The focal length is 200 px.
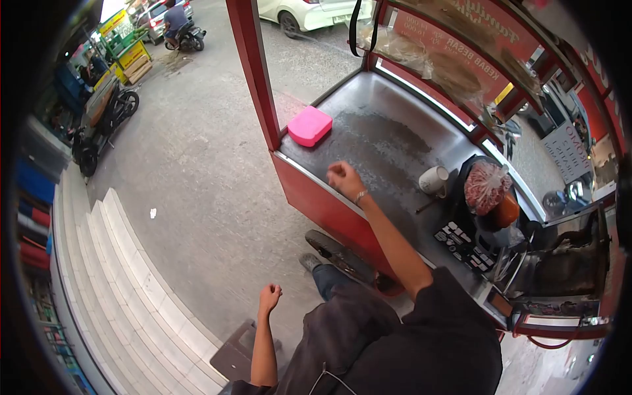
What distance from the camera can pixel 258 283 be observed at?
1.448 meters

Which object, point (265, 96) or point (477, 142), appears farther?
point (477, 142)

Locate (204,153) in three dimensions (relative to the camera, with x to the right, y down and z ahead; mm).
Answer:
(-1197, -518, 1738)

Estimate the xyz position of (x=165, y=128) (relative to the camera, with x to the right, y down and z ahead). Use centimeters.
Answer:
(-198.3, -96.1, 182.5)

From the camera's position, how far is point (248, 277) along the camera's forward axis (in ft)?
4.763

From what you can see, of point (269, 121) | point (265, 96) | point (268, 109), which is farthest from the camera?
point (269, 121)

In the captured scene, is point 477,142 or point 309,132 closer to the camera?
point 309,132

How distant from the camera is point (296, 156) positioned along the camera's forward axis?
2.257 feet

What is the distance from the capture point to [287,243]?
1.548m

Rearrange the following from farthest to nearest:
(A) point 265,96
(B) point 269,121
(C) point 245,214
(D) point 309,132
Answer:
1. (C) point 245,214
2. (D) point 309,132
3. (B) point 269,121
4. (A) point 265,96

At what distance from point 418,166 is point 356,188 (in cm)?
35.0

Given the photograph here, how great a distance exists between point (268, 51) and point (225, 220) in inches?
106.02

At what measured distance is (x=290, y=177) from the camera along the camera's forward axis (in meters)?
0.845

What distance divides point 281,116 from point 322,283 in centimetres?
181.7

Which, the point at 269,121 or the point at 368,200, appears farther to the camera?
the point at 269,121

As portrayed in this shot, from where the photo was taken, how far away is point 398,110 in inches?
31.24

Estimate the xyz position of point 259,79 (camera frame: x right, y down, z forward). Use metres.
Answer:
(-0.149, -0.294, 0.391)

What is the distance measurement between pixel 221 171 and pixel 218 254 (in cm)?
76.9

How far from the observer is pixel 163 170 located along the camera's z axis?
5.570 ft

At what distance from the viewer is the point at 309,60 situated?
7.945 feet

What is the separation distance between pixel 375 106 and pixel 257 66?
23.17 inches

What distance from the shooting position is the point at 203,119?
190.1cm

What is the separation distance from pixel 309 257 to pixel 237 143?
130.5 cm
